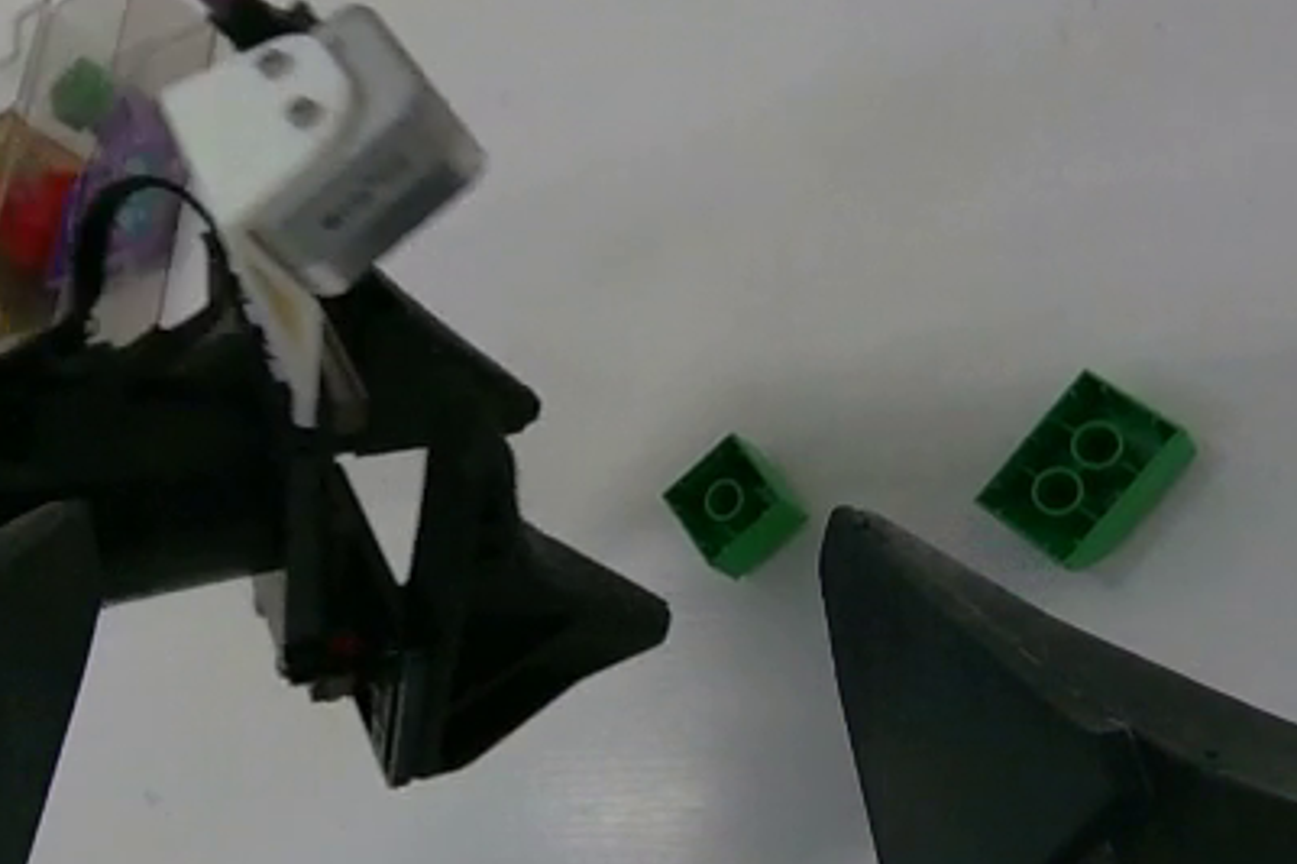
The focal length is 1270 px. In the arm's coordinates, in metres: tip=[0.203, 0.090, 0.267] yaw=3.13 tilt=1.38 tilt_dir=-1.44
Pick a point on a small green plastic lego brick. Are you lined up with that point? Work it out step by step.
Small green plastic lego brick: at (1104, 457)
Going straight down, the gripper lands at: (1072, 798)
Gap right in the image ≈ 0.027 m
Gap up in the image ≈ 0.085 m
Image right, in the arm's axes = (cos(yaw), sin(yaw)) = (cos(3.13), sin(3.13)) = (-1.000, 0.012)
Image up, in the arm's axes = (-sin(yaw), cos(yaw)) = (-0.012, -1.000)
Move = gap right × image right + gap up × image up = 0.027 × (-1.000, 0.012) + 0.085 × (-0.012, -1.000) = (-0.028, -0.085) m
New position = tip + move = (0.203, 0.090) + (-0.028, -0.085) = (0.175, 0.005) m
Distance to move = √((-0.028)² + (-0.085)²) = 0.089 m
Lined up (within 0.02 m)? 0.089 ≥ 0.02, so no
